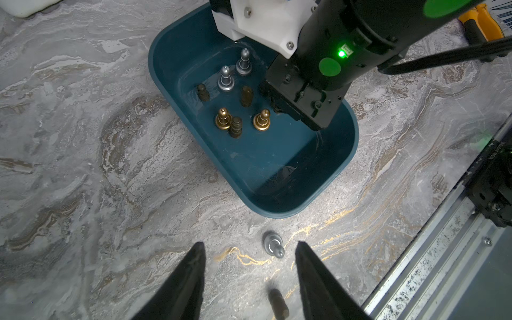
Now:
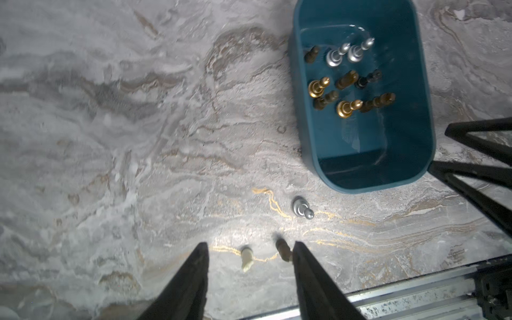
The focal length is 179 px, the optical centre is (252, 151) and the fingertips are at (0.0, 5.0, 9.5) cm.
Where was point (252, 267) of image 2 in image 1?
out of view
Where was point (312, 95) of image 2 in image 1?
[225, 128]
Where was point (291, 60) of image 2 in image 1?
[177, 113]
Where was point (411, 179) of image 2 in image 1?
[353, 149]
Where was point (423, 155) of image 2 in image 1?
[348, 123]
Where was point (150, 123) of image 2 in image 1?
[65, 266]
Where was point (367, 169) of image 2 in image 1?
[317, 160]
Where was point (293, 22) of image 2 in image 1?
[154, 81]
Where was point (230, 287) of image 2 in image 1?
out of view
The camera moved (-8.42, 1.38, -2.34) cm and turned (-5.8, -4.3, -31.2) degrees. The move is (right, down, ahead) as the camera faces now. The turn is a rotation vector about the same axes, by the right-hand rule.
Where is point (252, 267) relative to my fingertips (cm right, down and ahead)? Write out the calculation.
Match in image 1: out of view, so can't triangulate
Estimated depth ≈ 26.1 cm
Right of the camera ≈ 0.1 cm
Down from the camera ≈ 15.9 cm
Offset = (right, down, depth) - fingertips = (0.1, 15.9, 26.1) - (0.0, 5.0, 9.5) = (0.1, 10.9, 16.6) cm
Is that point where the fingertips would close? no
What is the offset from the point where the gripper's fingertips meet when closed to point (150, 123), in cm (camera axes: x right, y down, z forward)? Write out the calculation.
Match in image 1: (65, 266)
Lens distortion: small
Without the rotation = (65, 266) rotated by (5.8, 4.3, 31.2) degrees = (72, 139)
Parallax in x = 72 - 150 = -78 px
Pixels from centre = 72 - 252 = -180 px
Depth = (focal length · move right - pixels from centre · move ahead) / parallax = (179 · (-8.42) - (-180) · (-2.34)) / (-78) = (-1507.18 - 421.2) / (-78) = -1928.38 / (-78) = 24.7 cm
Right of the camera ≈ -14.1 cm
Down from the camera ≈ -3.5 cm
Offset = (right, down, depth) - fingertips = (-14.1, -3.5, 24.7) - (0.0, 5.0, 9.5) = (-14.1, -8.5, 15.2) cm
Is that point where the fingertips would close? no
